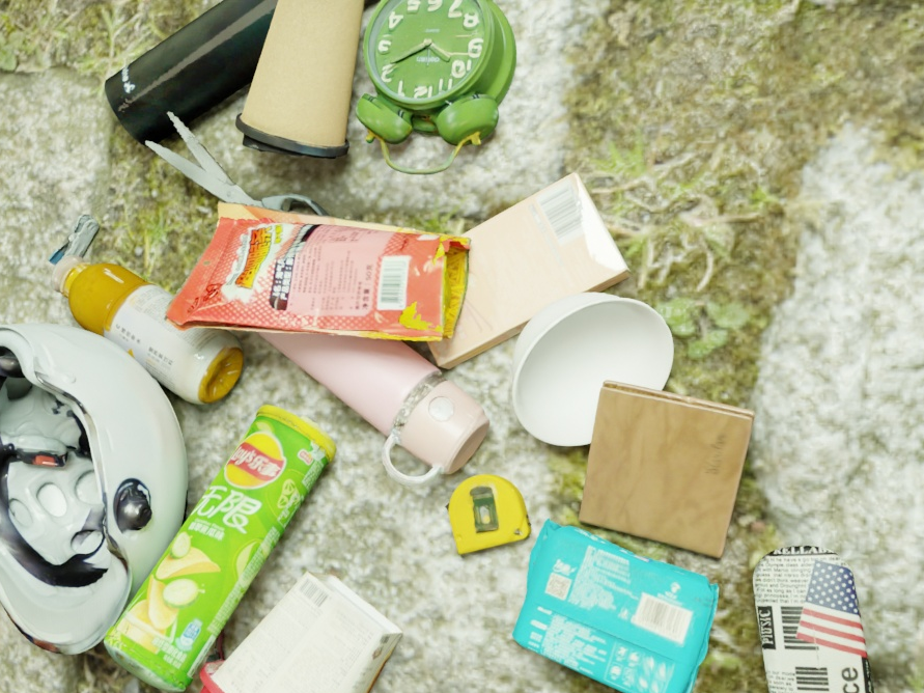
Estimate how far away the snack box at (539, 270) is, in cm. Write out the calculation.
Edges: (427, 345), (616, 244)
Real size ≈ 16.2 cm
Size in the image = √((616 - 427)² + (345 - 244)²) = 214 px
Focal length ≈ 950 px
Distance = focal length · real size / size in the image = 950 · 16.2 / 214 = 71.9 cm
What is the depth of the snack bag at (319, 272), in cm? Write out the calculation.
Edges: (193, 268), (466, 287)
Real size ≈ 20.2 cm
Size in the image = √((466 - 193)² + (287 - 268)²) = 274 px
Distance = focal length · real size / size in the image = 950 · 20.2 / 274 = 70.0 cm
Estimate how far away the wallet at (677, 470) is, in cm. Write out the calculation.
Edges: (588, 453), (738, 487)
Real size ≈ 10.6 cm
Size in the image = √((738 - 588)² + (487 - 453)²) = 154 px
Distance = focal length · real size / size in the image = 950 · 10.6 / 154 = 65.4 cm
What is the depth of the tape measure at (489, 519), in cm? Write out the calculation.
Edges: (449, 520), (524, 501)
Real size ≈ 5.8 cm
Size in the image = √((524 - 449)² + (520 - 501)²) = 77 px
Distance = focal length · real size / size in the image = 950 · 5.8 / 77 = 71.6 cm
